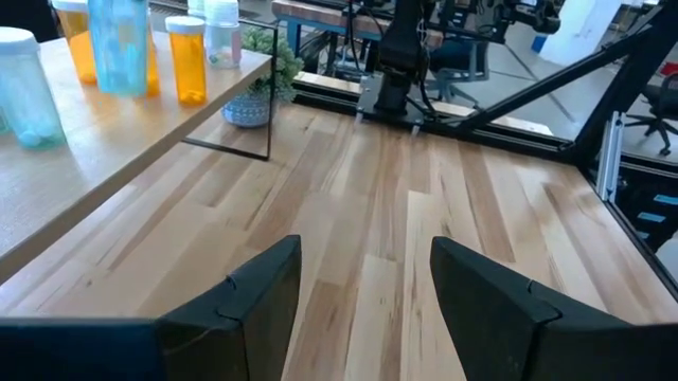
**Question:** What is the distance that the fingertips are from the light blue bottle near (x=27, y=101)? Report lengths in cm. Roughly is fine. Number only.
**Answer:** 22

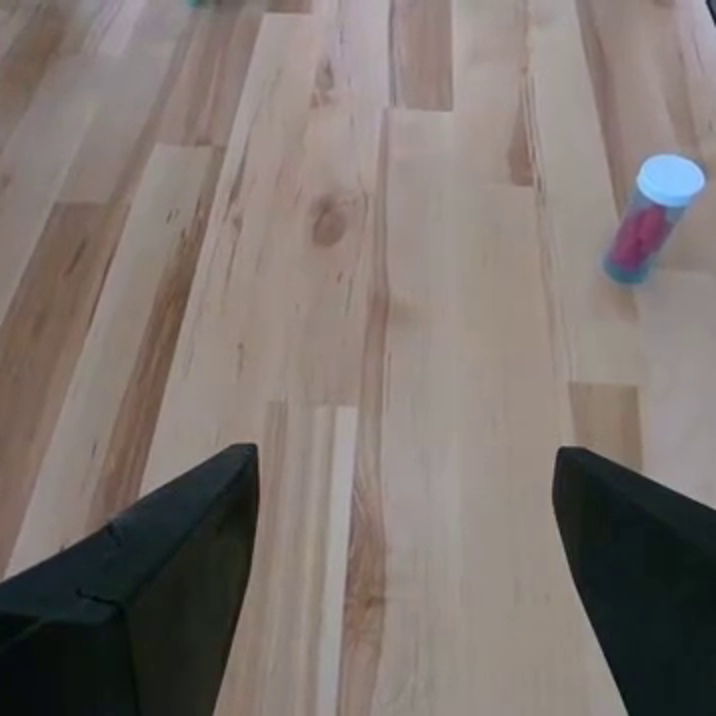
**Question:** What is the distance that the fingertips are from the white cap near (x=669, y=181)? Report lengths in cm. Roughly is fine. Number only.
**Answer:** 23

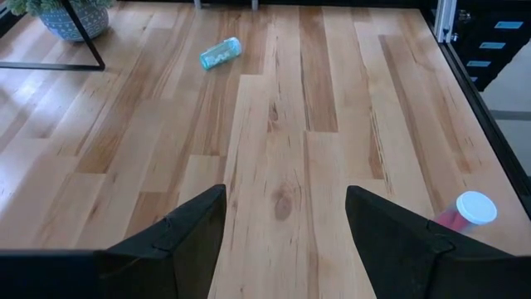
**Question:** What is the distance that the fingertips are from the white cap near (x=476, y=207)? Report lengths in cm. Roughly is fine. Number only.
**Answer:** 19

